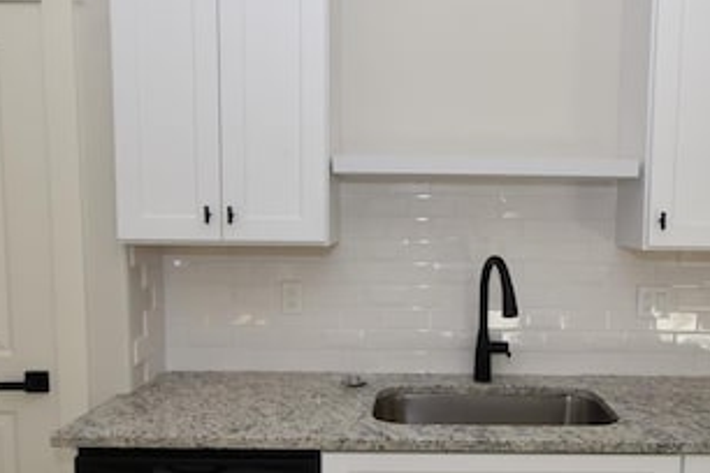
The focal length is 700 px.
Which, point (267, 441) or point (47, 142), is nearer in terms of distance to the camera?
point (267, 441)

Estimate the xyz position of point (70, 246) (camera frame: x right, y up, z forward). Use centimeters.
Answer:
(-83, -4, 221)

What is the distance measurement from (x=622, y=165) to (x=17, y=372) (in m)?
1.91

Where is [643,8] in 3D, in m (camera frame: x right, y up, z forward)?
(0.88, 0.69, 2.10)

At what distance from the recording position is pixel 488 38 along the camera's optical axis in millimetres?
2325

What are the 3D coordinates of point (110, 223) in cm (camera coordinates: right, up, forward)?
(-71, 3, 219)

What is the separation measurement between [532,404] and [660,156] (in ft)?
2.89

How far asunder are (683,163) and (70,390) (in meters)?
1.93

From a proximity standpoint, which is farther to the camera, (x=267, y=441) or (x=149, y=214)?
(x=149, y=214)

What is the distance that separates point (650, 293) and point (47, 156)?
6.42 feet

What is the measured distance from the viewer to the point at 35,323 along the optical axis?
2227 millimetres

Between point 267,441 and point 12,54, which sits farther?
point 12,54

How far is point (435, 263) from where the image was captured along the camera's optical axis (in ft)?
7.76

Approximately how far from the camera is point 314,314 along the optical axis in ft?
7.90

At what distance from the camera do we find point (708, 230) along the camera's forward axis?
6.36 feet

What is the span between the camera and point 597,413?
6.90 ft

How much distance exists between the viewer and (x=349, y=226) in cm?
239

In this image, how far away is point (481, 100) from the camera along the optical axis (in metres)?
2.34

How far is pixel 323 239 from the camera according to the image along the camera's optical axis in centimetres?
203

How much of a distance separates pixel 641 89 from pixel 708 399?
0.97 m

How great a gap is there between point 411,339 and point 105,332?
0.96 metres
